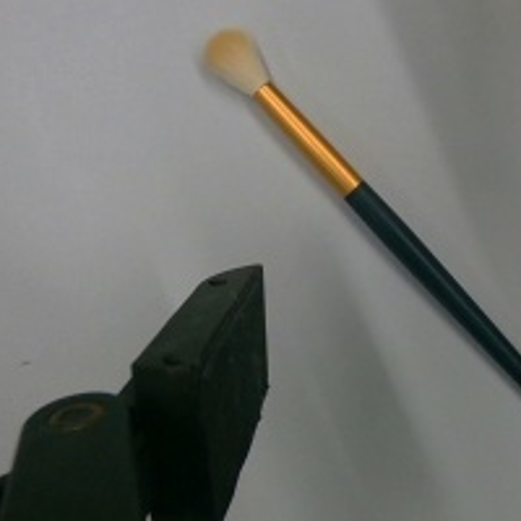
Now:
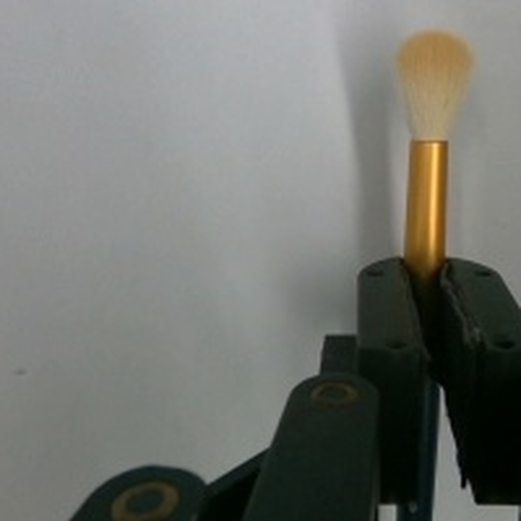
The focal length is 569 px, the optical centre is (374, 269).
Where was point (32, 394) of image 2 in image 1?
[38, 381]
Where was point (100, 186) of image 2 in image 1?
[68, 192]
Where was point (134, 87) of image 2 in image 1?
[82, 114]
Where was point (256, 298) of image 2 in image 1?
[206, 254]
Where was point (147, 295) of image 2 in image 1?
[119, 271]
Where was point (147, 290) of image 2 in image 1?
[118, 267]
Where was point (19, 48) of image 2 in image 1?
out of view
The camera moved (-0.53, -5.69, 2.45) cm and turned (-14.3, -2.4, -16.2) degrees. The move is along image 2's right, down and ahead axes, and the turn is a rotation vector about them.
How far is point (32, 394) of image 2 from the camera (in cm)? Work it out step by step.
In image 1: (38, 381)
Lens distortion: small
With the camera's turn undone = (38, 381) rotated by (14.3, 2.4, 16.2) degrees = (71, 146)
Parallax in y = 146 - 394 = -248 px
Pixels from centre = 146 - 269 = -123 px
Depth = (focal length * move down - pixels from centre * move ahead) / parallax = (569 * (-5.69) - (-123) * 2.45) / (-248) = (-3237.61 - (-301.35)) / (-248) = -2936.26 / (-248) = 11.8 cm
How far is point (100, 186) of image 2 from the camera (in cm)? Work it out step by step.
In image 1: (68, 192)
Lens distortion: small
With the camera's turn undone = (68, 192) rotated by (14.3, 2.4, 16.2) degrees = (129, -43)
Parallax in y = -43 - 186 = -229 px
Pixels from centre = -43 - 269 = -312 px
Depth = (focal length * move down - pixels from centre * move ahead) / parallax = (569 * (-5.69) - (-312) * 2.45) / (-229) = (-3237.61 - (-764.4)) / (-229) = -2473.21 / (-229) = 10.8 cm
